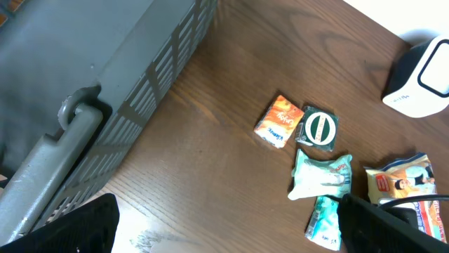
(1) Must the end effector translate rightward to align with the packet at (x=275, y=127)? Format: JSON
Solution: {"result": true}
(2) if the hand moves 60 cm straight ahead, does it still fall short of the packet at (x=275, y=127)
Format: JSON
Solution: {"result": false}
